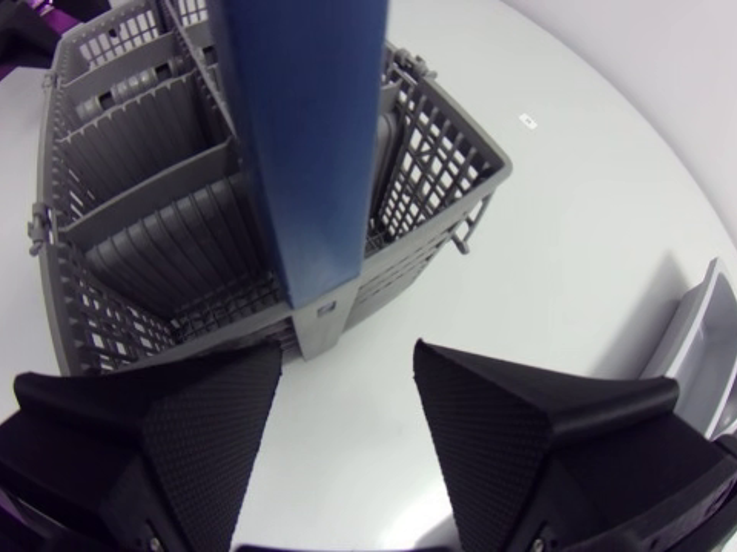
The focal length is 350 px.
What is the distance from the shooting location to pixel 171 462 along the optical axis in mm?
44

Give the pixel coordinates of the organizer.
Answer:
[711,368]

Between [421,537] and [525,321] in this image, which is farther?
[525,321]

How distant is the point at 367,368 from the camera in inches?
7.58

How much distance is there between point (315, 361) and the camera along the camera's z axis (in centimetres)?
19.0

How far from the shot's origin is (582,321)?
0.22 meters

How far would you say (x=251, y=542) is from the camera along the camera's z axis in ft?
0.48

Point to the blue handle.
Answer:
[297, 138]

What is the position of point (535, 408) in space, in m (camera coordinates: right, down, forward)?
(0.028, 0.023, 0.051)

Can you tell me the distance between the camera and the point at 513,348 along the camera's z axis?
20.8 cm

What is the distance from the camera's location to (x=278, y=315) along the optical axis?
0.312 feet

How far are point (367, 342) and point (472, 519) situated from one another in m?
0.13

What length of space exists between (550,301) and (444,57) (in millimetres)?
269

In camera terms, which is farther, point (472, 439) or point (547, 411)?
point (472, 439)

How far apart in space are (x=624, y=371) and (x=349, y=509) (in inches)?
8.73

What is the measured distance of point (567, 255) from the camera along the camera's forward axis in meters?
0.24

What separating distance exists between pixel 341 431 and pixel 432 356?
103 mm

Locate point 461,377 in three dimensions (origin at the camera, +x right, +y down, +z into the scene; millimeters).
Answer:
(23, 25, 82)

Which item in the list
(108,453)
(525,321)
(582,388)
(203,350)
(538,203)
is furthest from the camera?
(538,203)
